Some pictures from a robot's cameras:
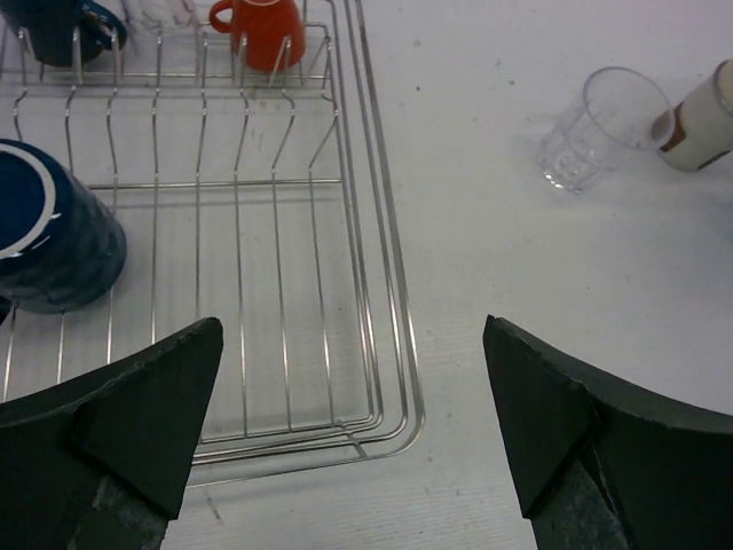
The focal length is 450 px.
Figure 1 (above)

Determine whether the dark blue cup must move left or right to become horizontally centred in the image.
right
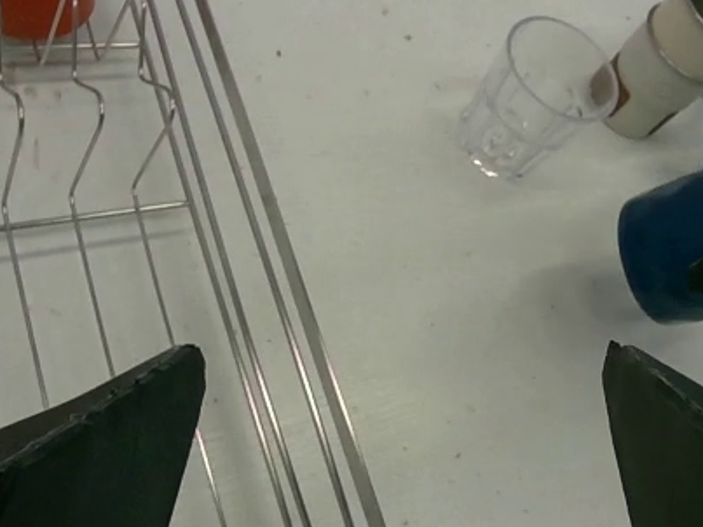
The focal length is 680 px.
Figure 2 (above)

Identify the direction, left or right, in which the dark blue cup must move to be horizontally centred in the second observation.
left
